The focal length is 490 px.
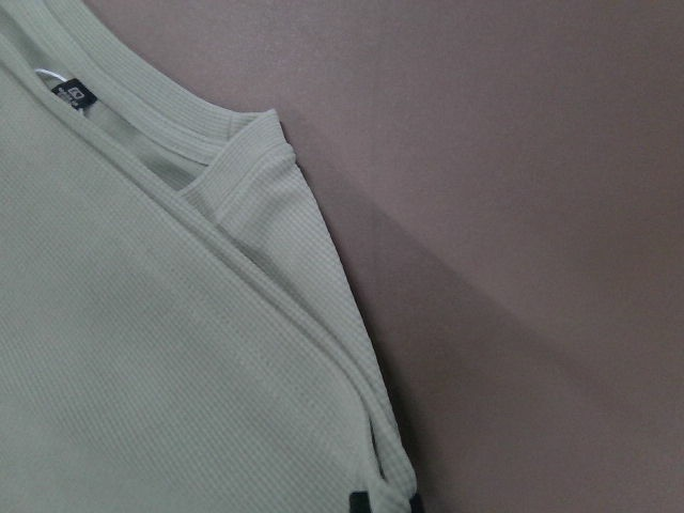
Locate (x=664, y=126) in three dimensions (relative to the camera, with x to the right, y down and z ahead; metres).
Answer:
(0.124, -0.049, 0.190)

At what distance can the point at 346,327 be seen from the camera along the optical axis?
184 mm

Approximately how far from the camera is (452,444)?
7.48 inches

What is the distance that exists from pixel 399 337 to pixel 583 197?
90 mm

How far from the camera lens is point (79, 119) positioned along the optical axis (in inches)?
8.84

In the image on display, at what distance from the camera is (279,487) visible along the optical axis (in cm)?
17.2

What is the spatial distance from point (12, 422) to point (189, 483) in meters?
0.088

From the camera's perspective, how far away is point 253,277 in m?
0.194

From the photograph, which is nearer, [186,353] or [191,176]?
[186,353]

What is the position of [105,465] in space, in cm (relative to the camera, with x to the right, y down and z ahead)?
(-9.3, 8.3, 19.4)

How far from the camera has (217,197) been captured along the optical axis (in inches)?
8.32

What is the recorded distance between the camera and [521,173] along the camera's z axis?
0.640 ft

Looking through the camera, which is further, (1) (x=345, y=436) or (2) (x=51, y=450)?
(2) (x=51, y=450)

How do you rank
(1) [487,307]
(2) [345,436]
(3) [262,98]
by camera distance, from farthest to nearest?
1. (3) [262,98]
2. (1) [487,307]
3. (2) [345,436]

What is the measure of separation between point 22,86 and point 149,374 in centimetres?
15.0

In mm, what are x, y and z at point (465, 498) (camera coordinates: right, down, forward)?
(46, 93, 187)

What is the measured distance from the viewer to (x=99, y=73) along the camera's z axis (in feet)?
0.741

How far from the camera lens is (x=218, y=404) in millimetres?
184

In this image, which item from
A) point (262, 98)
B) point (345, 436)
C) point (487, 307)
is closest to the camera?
point (345, 436)

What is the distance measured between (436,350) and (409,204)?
0.059m

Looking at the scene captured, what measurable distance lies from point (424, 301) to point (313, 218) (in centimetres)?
5.6

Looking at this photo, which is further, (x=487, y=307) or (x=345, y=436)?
(x=487, y=307)

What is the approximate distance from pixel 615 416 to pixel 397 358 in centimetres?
8.2
